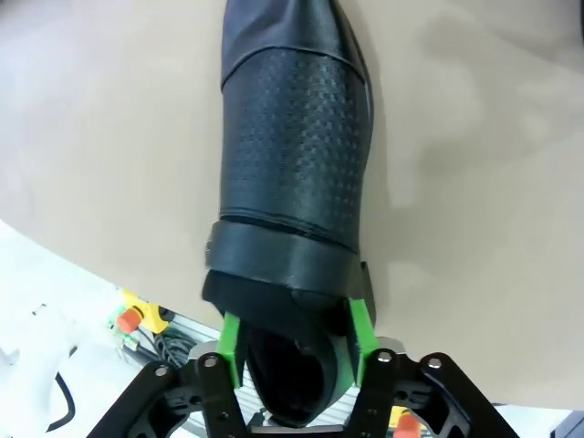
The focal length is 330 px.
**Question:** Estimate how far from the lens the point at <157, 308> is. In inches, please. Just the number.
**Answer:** 21.3

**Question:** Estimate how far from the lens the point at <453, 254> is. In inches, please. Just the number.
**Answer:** 7.7

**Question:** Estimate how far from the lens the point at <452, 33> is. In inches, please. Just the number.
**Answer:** 5.5

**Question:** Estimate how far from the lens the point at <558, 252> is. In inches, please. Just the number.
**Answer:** 6.4

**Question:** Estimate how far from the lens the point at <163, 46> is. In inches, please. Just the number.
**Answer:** 8.0

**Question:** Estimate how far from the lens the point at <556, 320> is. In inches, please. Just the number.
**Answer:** 7.2

